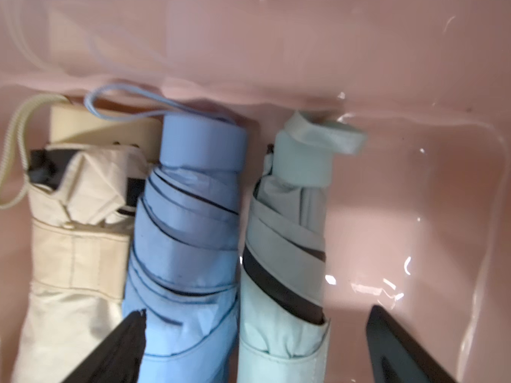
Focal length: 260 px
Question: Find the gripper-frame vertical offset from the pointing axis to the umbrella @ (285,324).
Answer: down: 2.0 cm

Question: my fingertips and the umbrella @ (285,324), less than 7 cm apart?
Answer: yes

